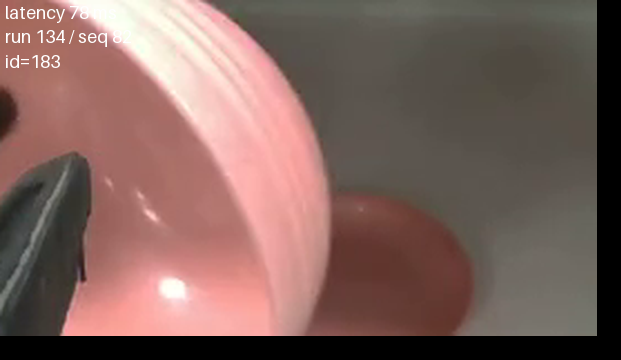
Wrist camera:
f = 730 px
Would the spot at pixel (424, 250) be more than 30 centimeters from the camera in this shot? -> Yep.
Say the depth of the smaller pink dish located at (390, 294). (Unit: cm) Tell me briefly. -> Looks like 48.3 centimeters.
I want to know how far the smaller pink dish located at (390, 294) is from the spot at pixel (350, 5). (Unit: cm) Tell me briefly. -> roughly 42.1 centimeters
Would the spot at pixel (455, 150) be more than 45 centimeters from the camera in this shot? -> Yep.
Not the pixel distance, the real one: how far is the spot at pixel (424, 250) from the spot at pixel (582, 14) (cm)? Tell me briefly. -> 38.9 centimeters or so.
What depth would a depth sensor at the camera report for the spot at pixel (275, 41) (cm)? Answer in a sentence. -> It's about 81.2 centimeters away.
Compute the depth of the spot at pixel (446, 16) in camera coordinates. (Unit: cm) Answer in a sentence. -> The camera is 79.3 centimeters from the spot at pixel (446, 16).
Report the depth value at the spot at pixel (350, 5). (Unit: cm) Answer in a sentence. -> I'd estimate 81.2 centimeters.
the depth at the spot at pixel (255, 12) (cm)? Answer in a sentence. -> It's 84.3 centimeters away.
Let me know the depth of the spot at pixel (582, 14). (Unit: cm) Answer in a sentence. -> It's roughly 75.0 centimeters from the lens.
